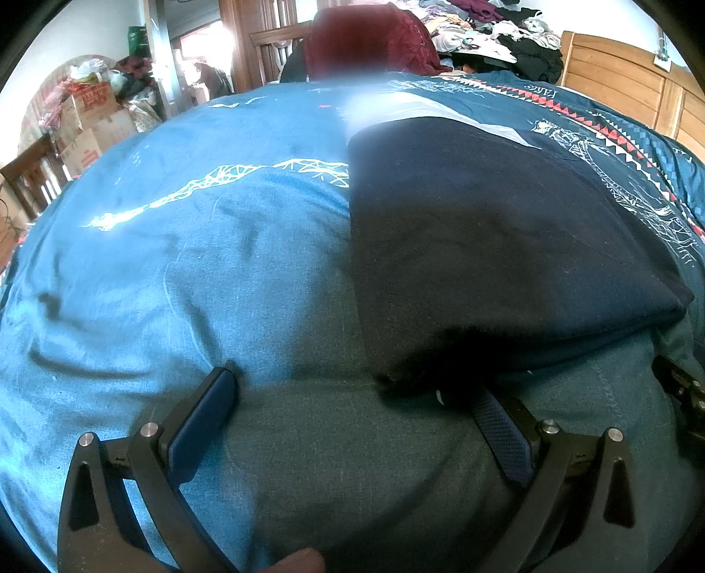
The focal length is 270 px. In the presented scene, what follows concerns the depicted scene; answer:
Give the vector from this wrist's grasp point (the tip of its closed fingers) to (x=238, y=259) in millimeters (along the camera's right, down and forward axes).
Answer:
(-58, -54, 1)

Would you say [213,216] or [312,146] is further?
[312,146]

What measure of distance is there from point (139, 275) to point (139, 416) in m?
0.091

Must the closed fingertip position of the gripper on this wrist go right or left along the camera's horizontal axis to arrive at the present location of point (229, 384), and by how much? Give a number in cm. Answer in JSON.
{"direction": "left", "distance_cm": 4.5}

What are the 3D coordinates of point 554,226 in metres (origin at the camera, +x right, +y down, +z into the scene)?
(0.097, -0.033, 0.101)

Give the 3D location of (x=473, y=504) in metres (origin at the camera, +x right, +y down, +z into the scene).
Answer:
(0.038, 0.065, 0.060)

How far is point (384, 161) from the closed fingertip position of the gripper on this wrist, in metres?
0.119

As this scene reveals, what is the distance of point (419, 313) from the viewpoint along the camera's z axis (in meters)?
0.084

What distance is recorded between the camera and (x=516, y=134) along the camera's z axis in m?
0.242

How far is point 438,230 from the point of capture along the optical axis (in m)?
0.101

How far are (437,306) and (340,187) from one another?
123 millimetres

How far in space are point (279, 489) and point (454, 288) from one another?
8.7 centimetres

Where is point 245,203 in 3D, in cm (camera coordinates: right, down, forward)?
(-7.2, -6.2, 16.8)

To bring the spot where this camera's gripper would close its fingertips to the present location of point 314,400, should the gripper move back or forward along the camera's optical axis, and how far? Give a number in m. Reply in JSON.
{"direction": "back", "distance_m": 0.040}

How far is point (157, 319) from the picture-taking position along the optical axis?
105mm

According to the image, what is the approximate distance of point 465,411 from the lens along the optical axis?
0.087 meters

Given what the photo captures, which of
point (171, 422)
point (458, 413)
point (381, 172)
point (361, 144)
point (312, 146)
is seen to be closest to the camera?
point (171, 422)

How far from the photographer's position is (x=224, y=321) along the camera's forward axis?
10.6cm

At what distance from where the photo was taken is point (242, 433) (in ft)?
0.269

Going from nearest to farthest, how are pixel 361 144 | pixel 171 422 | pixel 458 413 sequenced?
pixel 171 422
pixel 458 413
pixel 361 144

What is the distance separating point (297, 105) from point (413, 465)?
21.23 inches

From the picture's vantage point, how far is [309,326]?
104 mm

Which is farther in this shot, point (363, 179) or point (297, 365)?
point (363, 179)

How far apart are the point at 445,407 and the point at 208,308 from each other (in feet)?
0.349

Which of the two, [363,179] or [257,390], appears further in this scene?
[363,179]

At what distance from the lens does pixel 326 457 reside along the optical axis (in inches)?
3.00
